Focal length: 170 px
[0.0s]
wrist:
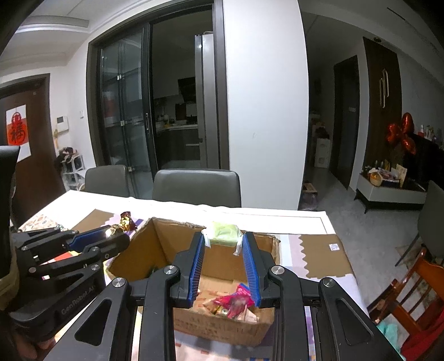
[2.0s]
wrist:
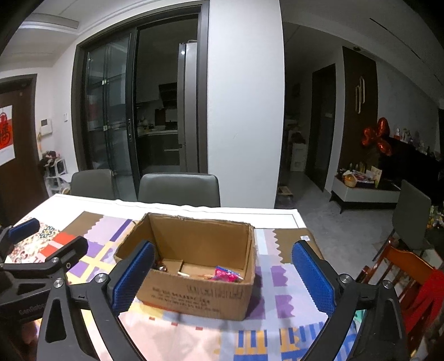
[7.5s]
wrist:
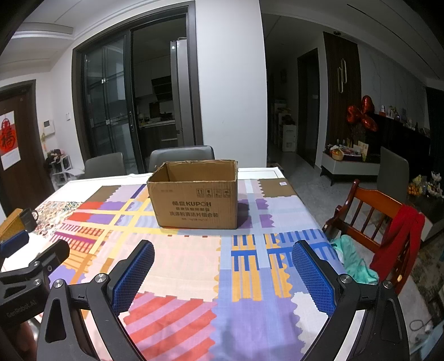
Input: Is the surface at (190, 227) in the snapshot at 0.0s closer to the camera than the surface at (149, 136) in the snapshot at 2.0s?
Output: yes
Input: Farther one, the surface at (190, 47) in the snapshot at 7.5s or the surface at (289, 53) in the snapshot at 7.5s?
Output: the surface at (289, 53) in the snapshot at 7.5s
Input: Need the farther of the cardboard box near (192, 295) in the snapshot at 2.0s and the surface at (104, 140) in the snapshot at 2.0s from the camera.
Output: the surface at (104, 140) in the snapshot at 2.0s
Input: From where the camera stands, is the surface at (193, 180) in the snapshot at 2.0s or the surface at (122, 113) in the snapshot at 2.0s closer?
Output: the surface at (193, 180) in the snapshot at 2.0s
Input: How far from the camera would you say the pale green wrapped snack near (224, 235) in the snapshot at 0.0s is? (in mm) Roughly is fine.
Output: 129 mm
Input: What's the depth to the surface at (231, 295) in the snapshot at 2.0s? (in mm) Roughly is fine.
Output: 213 mm
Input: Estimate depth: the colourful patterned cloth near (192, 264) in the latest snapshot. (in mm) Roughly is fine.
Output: 359 mm
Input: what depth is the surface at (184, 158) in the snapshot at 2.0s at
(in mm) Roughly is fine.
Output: 1685 mm
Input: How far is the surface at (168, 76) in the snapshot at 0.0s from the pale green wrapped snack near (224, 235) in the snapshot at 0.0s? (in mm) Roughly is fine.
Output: 3830 mm
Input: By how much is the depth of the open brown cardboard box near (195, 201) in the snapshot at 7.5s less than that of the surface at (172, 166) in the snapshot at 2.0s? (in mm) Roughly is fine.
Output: 2993 mm
